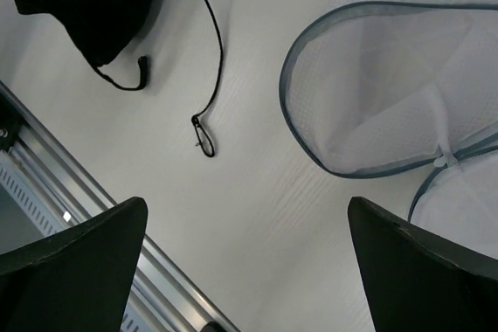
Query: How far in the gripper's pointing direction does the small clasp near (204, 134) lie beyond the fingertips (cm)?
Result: 18.9 centimetres
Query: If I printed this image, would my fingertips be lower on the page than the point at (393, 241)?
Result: no
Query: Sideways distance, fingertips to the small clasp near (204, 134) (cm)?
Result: 5.2 centimetres left
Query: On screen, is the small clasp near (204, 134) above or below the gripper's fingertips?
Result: above
